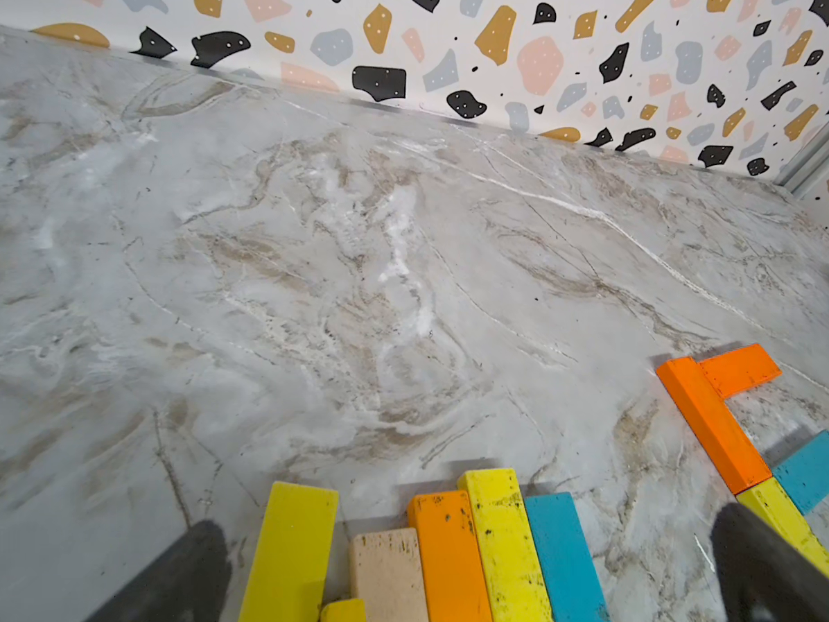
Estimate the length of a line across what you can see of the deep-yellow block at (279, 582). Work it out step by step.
True size: about 2.9 cm
Edge pixels: (249, 577), (323, 590)
Size in pixels = sqrt((323 - 249)^2 + (590 - 577)^2) = 75 px
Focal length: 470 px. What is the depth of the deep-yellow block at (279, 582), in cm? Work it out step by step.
Depth = focal length * true size / size in pixels = 470 * 2.9 / 75 = 18.2 cm
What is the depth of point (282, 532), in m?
0.196
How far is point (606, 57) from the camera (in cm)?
52.5
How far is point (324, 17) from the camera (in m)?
0.426
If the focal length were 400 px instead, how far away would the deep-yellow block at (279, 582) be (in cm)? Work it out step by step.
Depth = focal length * true size / size in pixels = 400 * 2.9 / 75 = 15.5 cm
